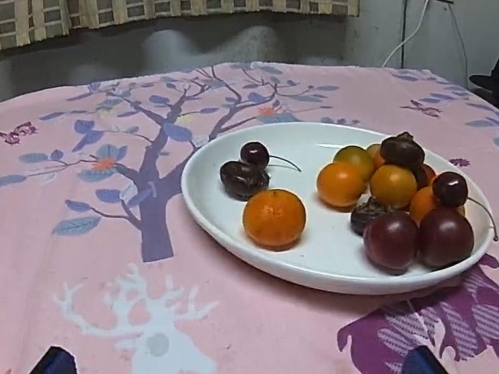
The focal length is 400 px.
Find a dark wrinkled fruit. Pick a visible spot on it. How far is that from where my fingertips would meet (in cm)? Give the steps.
Where the fingertips would meet: at (236, 345), depth ≈ 13.1 cm
Dark wrinkled fruit: at (244, 180), depth ≈ 32.6 cm
Forward = object depth − fingertip depth = 32.6 − 13.1 = 19.5 cm
Right of the fingertips ≈ 0.6 cm
Down from the fingertips ≈ -8.4 cm
Distance = √(forward² + right² + down²) = √(19.5² + 0.6² + (-8.4)²) = 21.2 cm
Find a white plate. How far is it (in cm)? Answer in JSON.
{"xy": [328, 260], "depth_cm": 27.4}
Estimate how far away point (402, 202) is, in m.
0.291
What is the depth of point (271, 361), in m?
0.215
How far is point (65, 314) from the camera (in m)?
0.240
